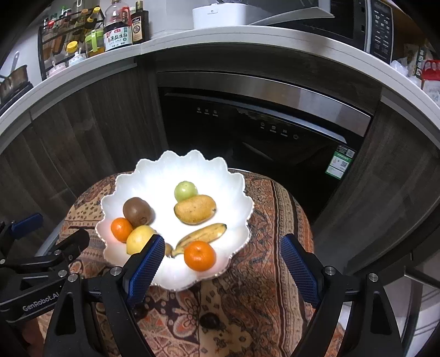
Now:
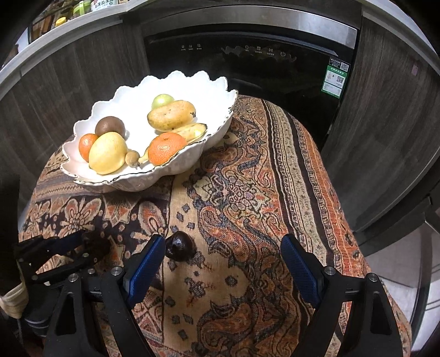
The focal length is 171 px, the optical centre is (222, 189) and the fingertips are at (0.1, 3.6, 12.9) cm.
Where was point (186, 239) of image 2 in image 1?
[215, 318]
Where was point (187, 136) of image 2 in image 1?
[211, 238]
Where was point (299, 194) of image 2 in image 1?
[290, 283]
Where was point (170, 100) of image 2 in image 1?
[193, 191]
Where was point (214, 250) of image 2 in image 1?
[232, 322]
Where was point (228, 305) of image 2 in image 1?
[240, 352]
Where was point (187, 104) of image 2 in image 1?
[209, 201]
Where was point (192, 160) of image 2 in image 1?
[221, 270]
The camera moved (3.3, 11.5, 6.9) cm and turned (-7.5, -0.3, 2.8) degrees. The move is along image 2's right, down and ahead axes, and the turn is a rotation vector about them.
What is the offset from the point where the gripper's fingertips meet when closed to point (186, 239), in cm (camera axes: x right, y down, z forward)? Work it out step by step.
Match in image 1: (215, 318)
Lens distortion: too large to triangulate
Depth ~ 14.5 cm
Right of the camera ~ -3.2 cm
Down from the camera ~ 4.5 cm
From the fingertips = (right, down, depth) - fingertips = (-3.2, 4.5, 14.5) - (0.1, 3.6, 12.9) = (-3.3, 0.9, 1.6) cm
Is that point where the fingertips would close? maybe
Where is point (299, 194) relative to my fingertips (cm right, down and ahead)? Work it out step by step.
Match in image 1: (290, 283)
Lens distortion: too large to triangulate
Depth ~ 18.7 cm
Right of the camera ~ 9.1 cm
Down from the camera ~ 0.7 cm
From the fingertips = (right, down, depth) - fingertips = (9.1, 0.7, 18.7) - (0.1, 3.6, 12.9) = (9.0, -2.9, 5.8) cm
Is that point where the fingertips would close? no
